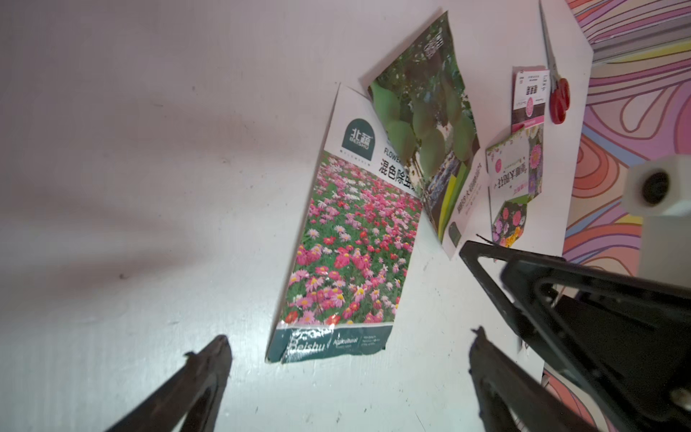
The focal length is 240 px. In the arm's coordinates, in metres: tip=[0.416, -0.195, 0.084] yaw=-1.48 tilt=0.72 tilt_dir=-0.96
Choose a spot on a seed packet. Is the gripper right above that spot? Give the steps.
Seed packet: at (346, 279)
Spot straight below the gripper: (280, 288)
Gap right in the image ≈ 0.050 m
Gap up in the image ≈ -0.007 m, ignoring height (the point only appears above the landing spot because of the viewpoint)
Image right, in the arm's axes = (cos(yaw), sin(yaw)) = (cos(-1.48), sin(-1.48)) = (0.091, -0.996)
Image up, in the arm's axes = (-sin(yaw), cos(yaw)) = (0.996, 0.091)
Move = gap right × image right + gap up × image up = 0.050 × (0.091, -0.996) + (-0.007) × (0.996, 0.091) = (-0.002, -0.050) m
Goal = tip + move = (0.416, -0.195) + (-0.002, -0.050) = (0.414, -0.245) m
Length of the move = √((-0.002)² + (-0.050)²) = 0.050 m
Lined up (within 0.02 m)? 0.050 ≥ 0.02, so no
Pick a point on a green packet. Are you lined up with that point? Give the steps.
Green packet: at (418, 95)
Spot straight below the gripper: (280, 288)
Gap right in the image ≈ 0.119 m
Gap up in the image ≈ 0.125 m
Image right, in the arm's axes = (cos(yaw), sin(yaw)) = (cos(-1.48), sin(-1.48)) = (0.091, -0.996)
Image up, in the arm's axes = (-sin(yaw), cos(yaw)) = (0.996, 0.091)
Move = gap right × image right + gap up × image up = 0.119 × (0.091, -0.996) + 0.125 × (0.996, 0.091) = (0.135, -0.107) m
Goal = tip + move = (0.416, -0.195) + (0.135, -0.107) = (0.551, -0.302) m
Length of the move = √(0.135² + (-0.107)²) = 0.172 m
Lined up (within 0.02 m)? 0.172 ≥ 0.02, so no
